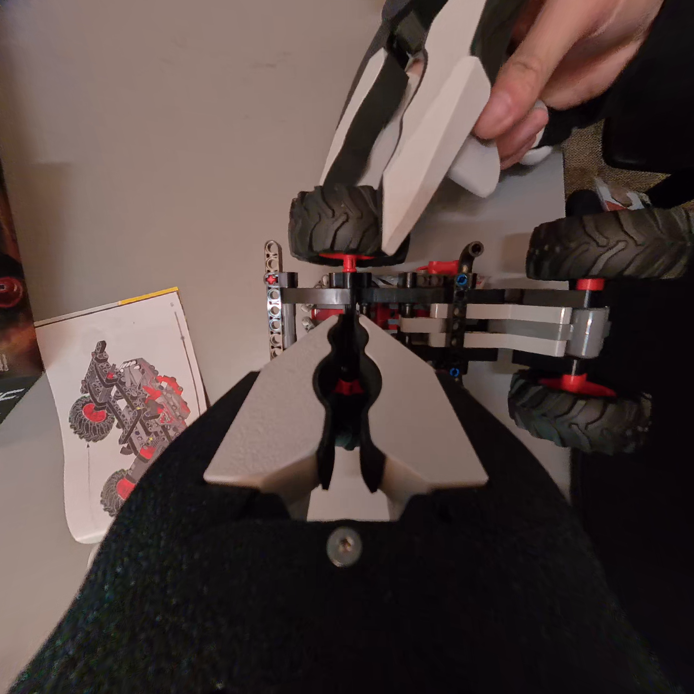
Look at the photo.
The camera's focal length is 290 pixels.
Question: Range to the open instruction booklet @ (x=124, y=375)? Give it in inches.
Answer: 9.5 inches.

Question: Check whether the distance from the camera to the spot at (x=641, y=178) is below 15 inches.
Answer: No.

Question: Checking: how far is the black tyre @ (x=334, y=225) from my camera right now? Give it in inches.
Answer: 4.6 inches.

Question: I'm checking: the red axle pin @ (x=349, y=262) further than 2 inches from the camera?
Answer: Yes.

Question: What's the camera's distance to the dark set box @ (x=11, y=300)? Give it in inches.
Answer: 8.9 inches.

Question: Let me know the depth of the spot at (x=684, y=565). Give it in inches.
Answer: 7.8 inches.

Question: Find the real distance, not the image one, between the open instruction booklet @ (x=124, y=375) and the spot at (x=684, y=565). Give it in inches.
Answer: 17.1 inches.

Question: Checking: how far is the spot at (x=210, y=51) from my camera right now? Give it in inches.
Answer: 8.8 inches.

